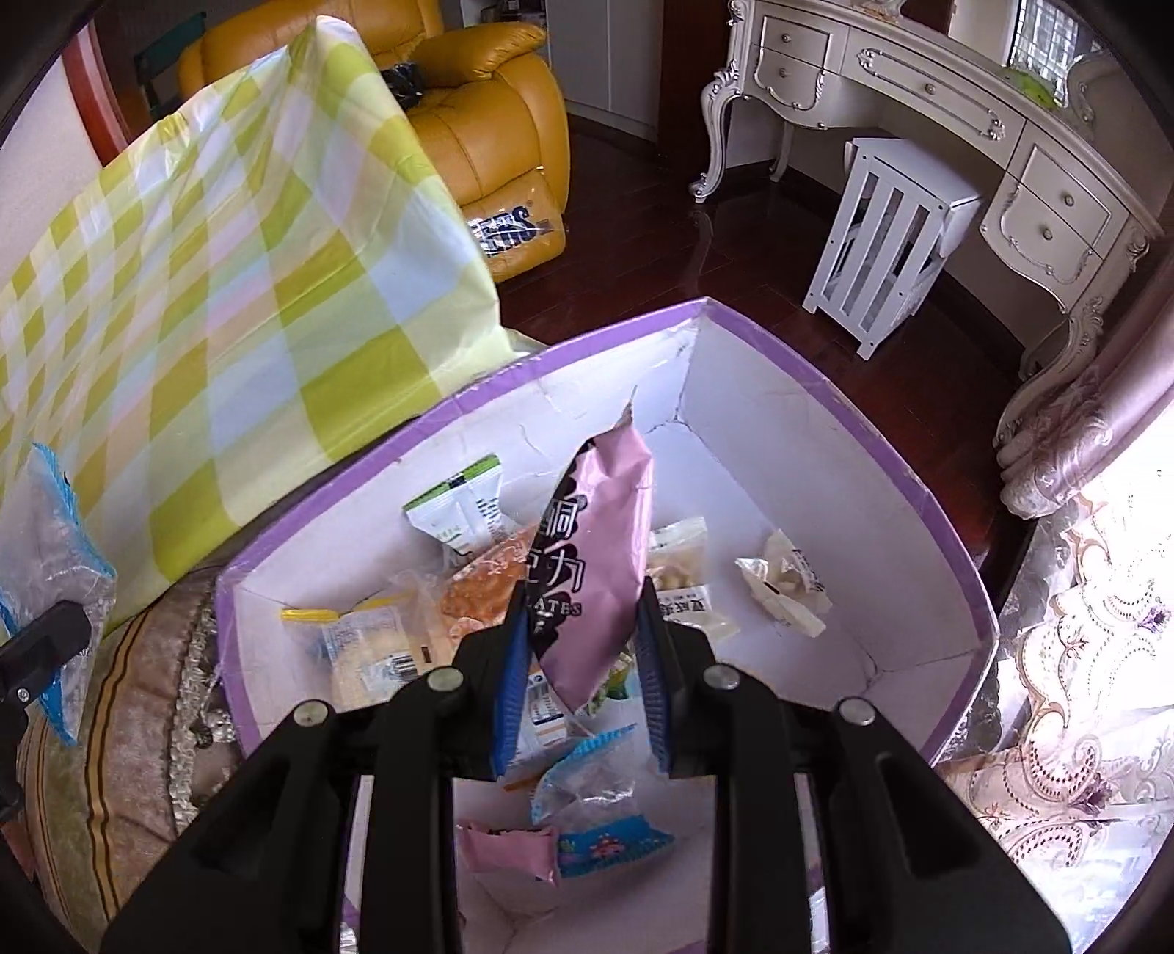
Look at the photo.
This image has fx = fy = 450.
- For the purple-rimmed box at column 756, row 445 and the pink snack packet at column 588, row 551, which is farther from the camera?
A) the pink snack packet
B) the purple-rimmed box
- B)
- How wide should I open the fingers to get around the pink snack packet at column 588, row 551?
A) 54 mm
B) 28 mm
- B)
